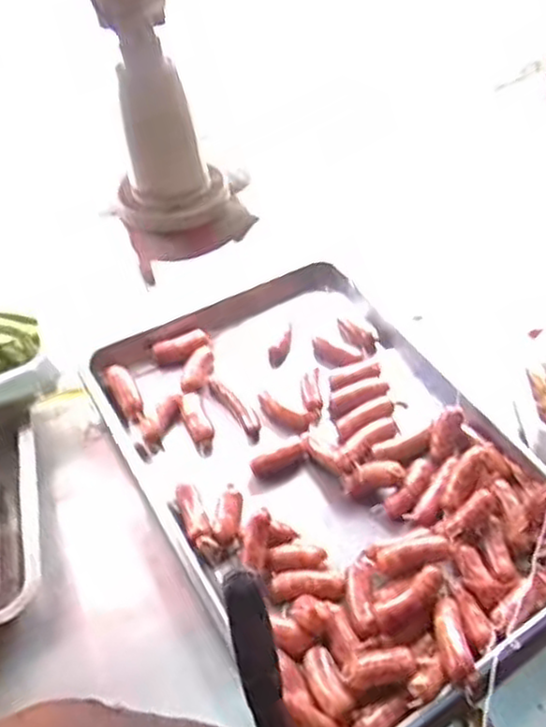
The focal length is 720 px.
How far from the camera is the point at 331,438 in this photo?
0.885 metres

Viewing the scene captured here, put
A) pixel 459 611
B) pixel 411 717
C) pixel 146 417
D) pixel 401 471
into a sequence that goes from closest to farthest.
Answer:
1. pixel 411 717
2. pixel 459 611
3. pixel 401 471
4. pixel 146 417

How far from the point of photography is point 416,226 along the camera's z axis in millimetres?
1050

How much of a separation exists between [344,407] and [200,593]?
0.942 ft

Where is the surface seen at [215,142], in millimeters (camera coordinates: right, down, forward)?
(-96, -383, 1252)

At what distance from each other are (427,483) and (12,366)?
1.630ft

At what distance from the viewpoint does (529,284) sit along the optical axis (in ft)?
3.012

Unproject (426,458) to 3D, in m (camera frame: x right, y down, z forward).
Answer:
(0.187, 0.114, 0.858)

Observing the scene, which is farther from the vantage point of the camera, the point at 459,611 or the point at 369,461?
the point at 369,461

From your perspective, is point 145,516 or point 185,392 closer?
point 145,516

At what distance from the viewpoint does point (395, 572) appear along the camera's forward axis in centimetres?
73.4

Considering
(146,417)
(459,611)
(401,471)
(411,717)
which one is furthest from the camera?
(146,417)

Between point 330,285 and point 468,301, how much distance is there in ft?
0.669

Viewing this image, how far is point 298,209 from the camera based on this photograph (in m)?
1.213

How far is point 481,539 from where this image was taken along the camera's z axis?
29.87 inches

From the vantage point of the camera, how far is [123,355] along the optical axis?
0.966 meters

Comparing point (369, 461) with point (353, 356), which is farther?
point (353, 356)

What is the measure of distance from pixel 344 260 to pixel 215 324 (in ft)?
0.976

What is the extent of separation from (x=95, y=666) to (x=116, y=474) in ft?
0.715

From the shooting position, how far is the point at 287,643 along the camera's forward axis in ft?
2.300

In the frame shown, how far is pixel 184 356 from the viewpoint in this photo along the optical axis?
978 mm

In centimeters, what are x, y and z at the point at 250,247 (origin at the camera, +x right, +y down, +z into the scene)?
(-3.8, -21.3, 131.9)

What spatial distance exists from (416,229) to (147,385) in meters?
0.449
